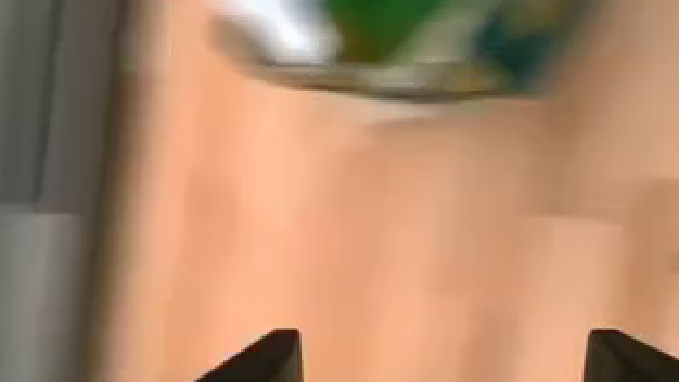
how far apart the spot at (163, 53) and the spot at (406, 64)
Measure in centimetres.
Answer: 22.7 centimetres
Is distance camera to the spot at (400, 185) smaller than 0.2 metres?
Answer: no
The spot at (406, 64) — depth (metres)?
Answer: 0.253 metres
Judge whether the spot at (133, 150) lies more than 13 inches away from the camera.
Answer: yes
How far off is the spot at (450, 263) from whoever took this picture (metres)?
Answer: 0.366 metres
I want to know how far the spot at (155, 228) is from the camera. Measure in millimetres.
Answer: 437 millimetres
